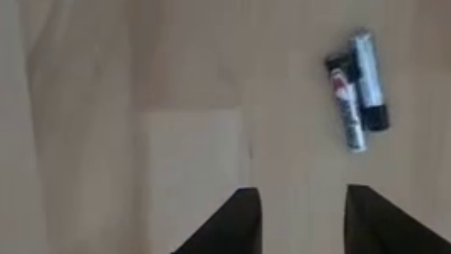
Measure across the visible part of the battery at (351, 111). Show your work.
Actual size ≈ 4.4 cm
Edges: (336, 53), (362, 150)
Size in the image = √((362 − 336)² + (150 − 53)²) = 100 px
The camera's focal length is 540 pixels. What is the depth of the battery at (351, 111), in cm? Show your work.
Distance from the camera = focal length × actual size / size in the image = 540 × 4.4 / 100 = 23.8 cm
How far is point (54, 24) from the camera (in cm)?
22.9
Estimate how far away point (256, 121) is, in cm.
24.1
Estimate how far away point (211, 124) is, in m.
0.242
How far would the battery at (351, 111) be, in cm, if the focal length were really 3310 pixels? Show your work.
Distance from the camera = focal length × actual size / size in the image = 3310 × 4.4 / 100 = 145.6 cm
